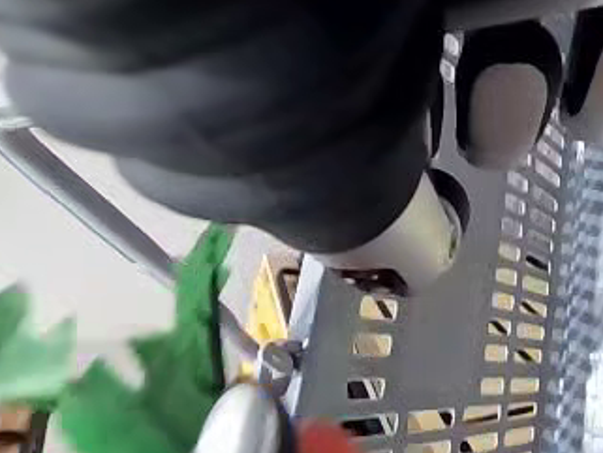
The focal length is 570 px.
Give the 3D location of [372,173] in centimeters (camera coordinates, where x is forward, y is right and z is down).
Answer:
(7.4, 0.9, -0.7)

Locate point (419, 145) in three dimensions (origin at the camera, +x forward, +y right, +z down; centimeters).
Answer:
(7.7, 1.6, -1.1)

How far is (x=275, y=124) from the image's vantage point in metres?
0.06

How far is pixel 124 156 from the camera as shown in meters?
0.07

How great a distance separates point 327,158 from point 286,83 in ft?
0.05

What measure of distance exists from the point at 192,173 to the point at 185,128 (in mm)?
10

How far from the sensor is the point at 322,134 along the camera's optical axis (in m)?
0.06

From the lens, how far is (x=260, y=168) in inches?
2.64

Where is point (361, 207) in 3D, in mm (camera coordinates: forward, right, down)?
(80, 9, -3)

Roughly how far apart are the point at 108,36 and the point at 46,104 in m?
0.01

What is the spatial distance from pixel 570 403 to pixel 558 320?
0.04 meters

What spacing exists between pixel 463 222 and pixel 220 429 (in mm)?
68

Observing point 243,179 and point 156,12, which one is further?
point 243,179

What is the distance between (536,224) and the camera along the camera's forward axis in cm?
28.2

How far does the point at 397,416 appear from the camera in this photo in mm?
212

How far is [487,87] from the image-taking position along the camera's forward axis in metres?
0.09

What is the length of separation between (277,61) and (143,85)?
13 mm

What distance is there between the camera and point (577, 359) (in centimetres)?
29.0

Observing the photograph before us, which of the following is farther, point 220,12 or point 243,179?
point 243,179

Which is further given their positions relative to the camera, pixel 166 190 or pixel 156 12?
pixel 166 190

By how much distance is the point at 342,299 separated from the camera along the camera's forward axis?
172mm
